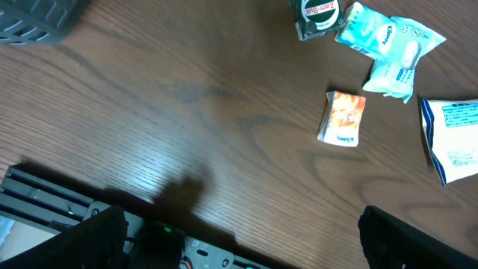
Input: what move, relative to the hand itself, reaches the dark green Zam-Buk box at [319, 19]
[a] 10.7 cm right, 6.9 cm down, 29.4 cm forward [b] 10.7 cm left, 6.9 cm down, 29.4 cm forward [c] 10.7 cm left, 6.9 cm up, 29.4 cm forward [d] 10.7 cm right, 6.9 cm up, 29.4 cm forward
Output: [d] 10.7 cm right, 6.9 cm up, 29.4 cm forward
